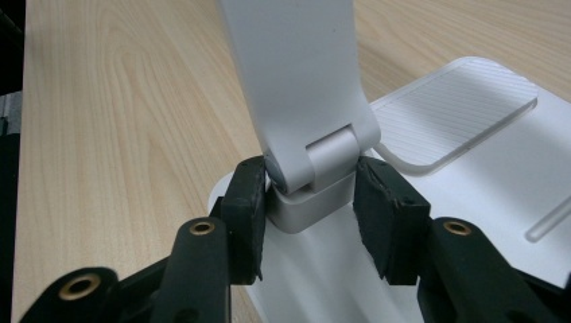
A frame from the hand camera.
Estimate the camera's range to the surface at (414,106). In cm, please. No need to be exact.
13cm
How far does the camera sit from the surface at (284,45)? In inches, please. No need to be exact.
3in
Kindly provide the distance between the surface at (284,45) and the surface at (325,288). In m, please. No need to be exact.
0.07m
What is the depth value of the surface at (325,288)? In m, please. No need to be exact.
0.09m
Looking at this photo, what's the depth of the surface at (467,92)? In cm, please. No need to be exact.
14cm
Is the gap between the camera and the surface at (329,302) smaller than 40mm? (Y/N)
N
